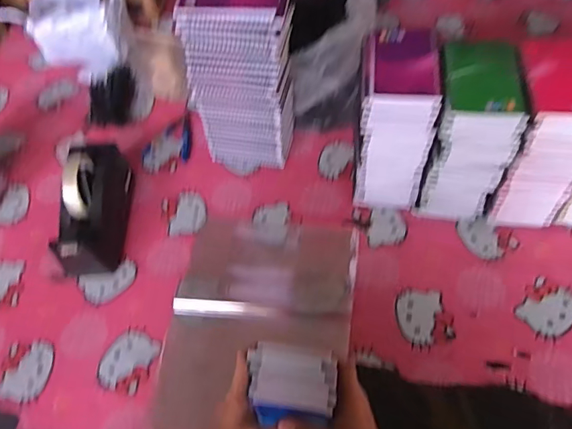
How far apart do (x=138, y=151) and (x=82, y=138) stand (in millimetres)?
127

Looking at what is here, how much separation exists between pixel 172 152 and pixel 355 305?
436 mm

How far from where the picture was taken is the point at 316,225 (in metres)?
0.725

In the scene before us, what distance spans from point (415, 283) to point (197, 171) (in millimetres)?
417

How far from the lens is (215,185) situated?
31.03 inches

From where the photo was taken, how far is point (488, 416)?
1.843ft

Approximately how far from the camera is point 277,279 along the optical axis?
0.686m

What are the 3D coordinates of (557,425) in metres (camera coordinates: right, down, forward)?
(0.330, 0.257, 0.550)

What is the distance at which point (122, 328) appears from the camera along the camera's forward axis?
65.5cm

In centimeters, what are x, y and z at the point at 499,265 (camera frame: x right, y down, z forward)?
(31.4, 7.6, 66.7)

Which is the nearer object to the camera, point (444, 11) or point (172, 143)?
point (172, 143)

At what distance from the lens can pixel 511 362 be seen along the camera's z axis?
589mm

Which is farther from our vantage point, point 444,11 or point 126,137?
point 444,11

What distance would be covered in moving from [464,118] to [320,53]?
0.945 feet

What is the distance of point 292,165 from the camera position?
0.795m

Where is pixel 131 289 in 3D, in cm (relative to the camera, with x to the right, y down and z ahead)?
(-23.5, 11.5, 69.1)

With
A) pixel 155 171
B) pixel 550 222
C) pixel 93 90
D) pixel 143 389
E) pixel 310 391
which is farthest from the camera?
pixel 93 90

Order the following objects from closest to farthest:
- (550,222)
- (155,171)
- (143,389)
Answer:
(143,389), (550,222), (155,171)

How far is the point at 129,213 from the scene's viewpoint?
30.09 inches

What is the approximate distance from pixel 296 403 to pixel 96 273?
0.401m

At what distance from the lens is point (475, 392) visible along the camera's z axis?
572 millimetres

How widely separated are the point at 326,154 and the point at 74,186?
1.343 ft

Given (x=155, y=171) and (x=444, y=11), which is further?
(x=444, y=11)
